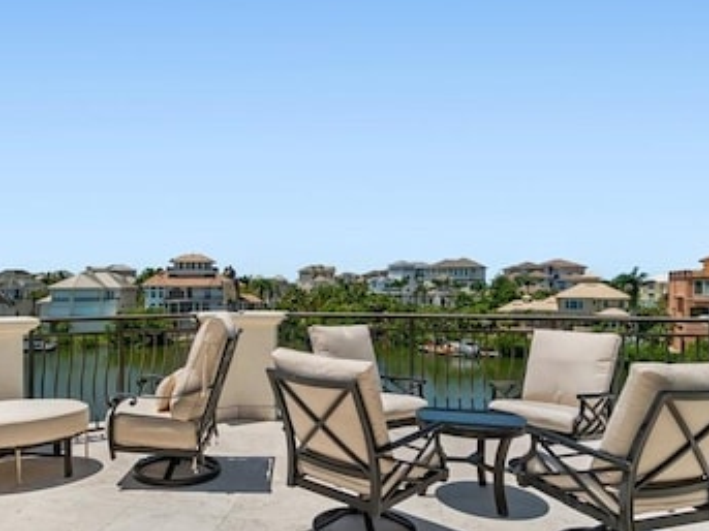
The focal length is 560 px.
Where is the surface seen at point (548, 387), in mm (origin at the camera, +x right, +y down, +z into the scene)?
(1580, 1048, 5045)

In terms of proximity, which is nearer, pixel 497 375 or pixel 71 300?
pixel 497 375

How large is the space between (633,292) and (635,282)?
12.0 ft

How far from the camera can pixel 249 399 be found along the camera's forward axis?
591 cm

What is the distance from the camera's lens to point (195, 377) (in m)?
4.00

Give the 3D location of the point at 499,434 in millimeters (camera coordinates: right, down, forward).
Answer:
(886, 1095, 3755)

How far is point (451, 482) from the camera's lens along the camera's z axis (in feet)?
14.5

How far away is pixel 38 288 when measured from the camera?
42.5m

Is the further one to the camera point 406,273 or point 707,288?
point 406,273

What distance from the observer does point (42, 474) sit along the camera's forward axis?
3.96 metres

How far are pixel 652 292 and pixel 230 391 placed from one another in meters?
58.1

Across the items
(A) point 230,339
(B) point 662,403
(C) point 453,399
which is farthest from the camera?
(C) point 453,399

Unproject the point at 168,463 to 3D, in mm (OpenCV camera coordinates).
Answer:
(-1512, 1616, 4313)

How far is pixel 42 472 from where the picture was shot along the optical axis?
4.00m

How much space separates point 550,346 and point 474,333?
1271mm

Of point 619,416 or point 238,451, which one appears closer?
point 619,416

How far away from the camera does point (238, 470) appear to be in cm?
436

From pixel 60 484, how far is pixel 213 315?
1.77m

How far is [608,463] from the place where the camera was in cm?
301

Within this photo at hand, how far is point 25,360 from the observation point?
502cm

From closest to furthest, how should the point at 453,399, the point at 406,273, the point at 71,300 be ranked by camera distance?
the point at 453,399, the point at 71,300, the point at 406,273

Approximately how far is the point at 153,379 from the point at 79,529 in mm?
1952

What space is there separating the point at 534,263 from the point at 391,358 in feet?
238
